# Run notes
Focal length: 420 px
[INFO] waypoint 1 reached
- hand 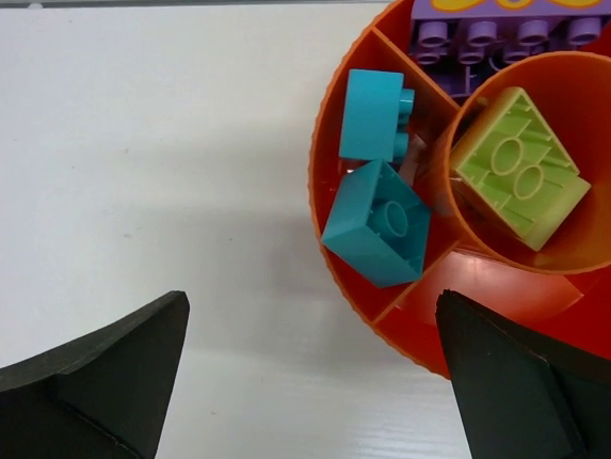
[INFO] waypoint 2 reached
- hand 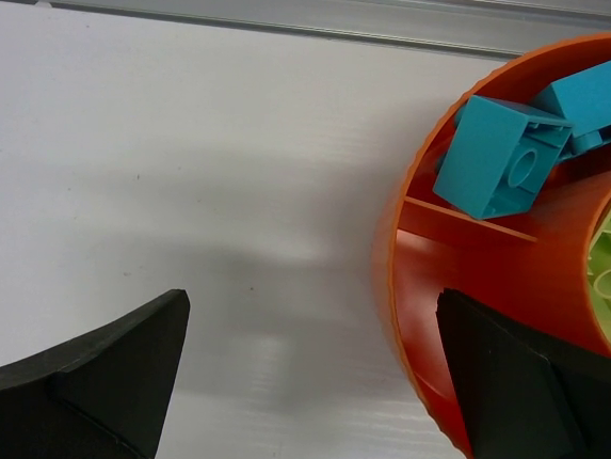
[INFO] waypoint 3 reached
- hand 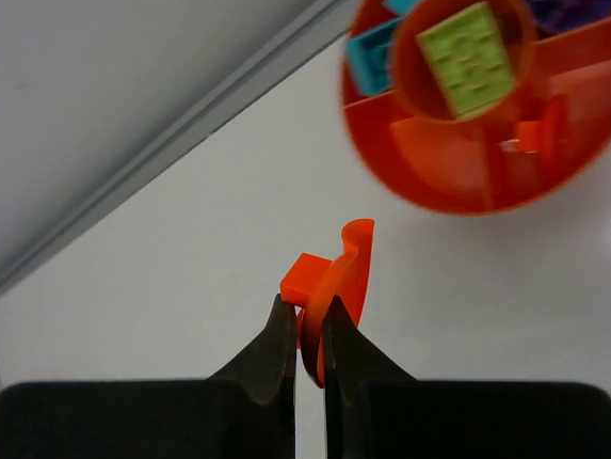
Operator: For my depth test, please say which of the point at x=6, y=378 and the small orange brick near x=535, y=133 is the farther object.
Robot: point at x=6, y=378
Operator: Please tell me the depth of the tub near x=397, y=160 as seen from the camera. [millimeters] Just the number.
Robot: 280
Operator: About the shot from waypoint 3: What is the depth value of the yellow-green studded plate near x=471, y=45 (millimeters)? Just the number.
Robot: 205
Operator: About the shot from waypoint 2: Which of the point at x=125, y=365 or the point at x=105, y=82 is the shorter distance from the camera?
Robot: point at x=125, y=365
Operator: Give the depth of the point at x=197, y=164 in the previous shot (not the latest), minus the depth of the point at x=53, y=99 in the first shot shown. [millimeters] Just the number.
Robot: -43
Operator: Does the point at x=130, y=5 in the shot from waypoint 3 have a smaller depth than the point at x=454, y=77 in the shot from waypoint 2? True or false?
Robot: false
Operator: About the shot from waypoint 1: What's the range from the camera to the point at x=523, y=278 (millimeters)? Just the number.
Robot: 216
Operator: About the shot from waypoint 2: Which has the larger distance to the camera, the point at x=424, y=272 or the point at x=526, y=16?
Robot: point at x=526, y=16
